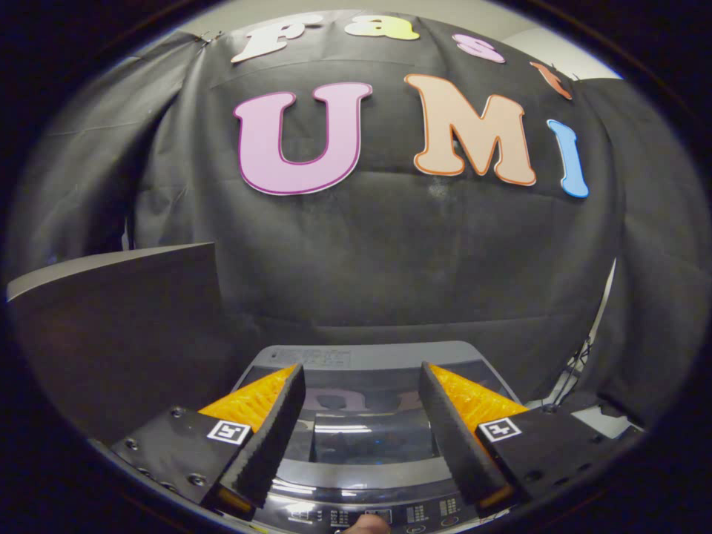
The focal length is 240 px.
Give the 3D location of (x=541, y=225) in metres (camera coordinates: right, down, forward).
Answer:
(0.285, -0.078, 0.293)

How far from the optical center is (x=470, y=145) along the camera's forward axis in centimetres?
26.6

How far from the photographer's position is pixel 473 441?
2.19 inches

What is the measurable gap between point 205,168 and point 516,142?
477 mm

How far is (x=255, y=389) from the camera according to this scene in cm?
10.6

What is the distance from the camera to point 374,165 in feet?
0.931

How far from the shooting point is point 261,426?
0.071m

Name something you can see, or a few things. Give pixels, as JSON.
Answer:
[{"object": "person", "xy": [365, 525]}, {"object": "washing machine", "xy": [361, 356]}, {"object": "dark glossy glass lid", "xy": [361, 434]}, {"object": "dark grey board", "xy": [124, 326]}]

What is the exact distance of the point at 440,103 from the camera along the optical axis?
252 mm

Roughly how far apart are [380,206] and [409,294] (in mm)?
140

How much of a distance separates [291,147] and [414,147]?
0.531 ft

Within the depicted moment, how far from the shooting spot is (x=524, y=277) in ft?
1.016

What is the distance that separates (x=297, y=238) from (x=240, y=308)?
16.1 centimetres

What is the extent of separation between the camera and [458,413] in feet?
0.261

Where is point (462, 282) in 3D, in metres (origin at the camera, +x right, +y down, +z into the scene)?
(0.148, 0.025, 0.316)
